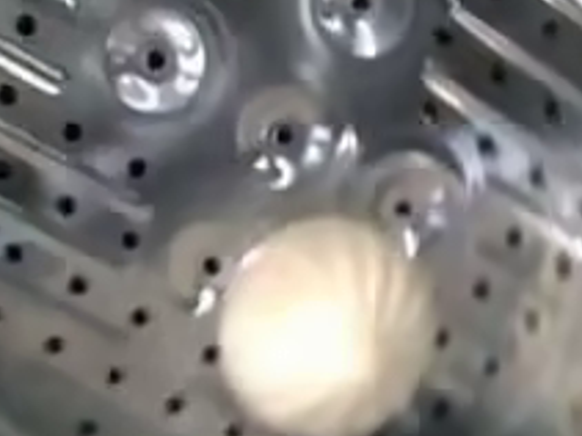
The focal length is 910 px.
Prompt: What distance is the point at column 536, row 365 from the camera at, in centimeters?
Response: roughly 34.9 centimeters

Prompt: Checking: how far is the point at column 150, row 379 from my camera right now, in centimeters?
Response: roughly 32.1 centimeters

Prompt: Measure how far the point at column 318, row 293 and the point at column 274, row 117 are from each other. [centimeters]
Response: roughly 6.6 centimeters

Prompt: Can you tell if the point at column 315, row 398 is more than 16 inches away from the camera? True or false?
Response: false

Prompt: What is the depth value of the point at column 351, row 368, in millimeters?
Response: roughly 284 millimeters

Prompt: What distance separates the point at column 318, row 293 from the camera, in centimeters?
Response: roughly 28.9 centimeters

